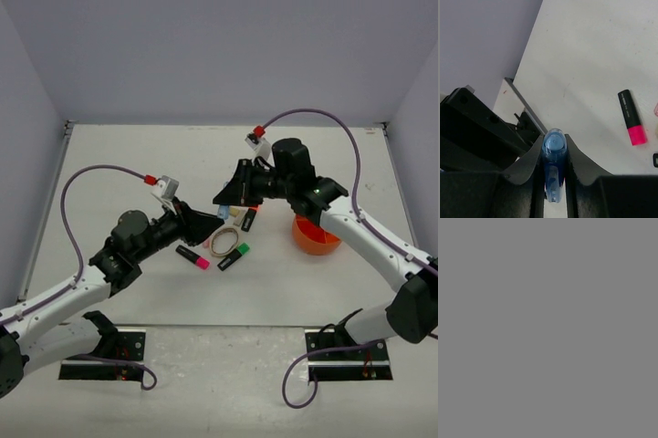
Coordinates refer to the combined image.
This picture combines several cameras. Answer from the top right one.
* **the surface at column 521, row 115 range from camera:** 0.64 m
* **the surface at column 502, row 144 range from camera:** 0.19 m
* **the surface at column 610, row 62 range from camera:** 0.41 m
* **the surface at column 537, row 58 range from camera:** 0.61 m
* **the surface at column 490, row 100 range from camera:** 0.79 m
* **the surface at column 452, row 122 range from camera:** 0.18 m
